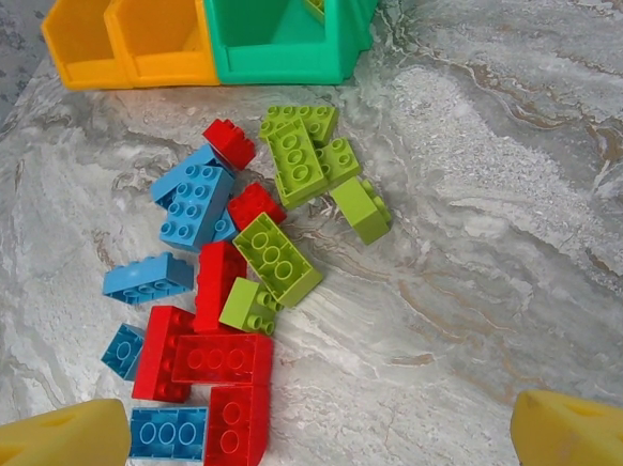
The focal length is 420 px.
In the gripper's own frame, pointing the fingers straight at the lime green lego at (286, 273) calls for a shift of 2 cm left and 6 cm down.
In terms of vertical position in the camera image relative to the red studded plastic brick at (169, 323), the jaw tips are further down.
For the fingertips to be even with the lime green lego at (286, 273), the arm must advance 18 cm.
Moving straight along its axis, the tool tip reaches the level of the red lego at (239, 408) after 12 cm.
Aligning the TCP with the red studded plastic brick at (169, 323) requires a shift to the left.
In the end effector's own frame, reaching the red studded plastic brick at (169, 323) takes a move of 10 cm left, 9 cm down and 17 cm forward.
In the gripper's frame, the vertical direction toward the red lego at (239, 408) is down.
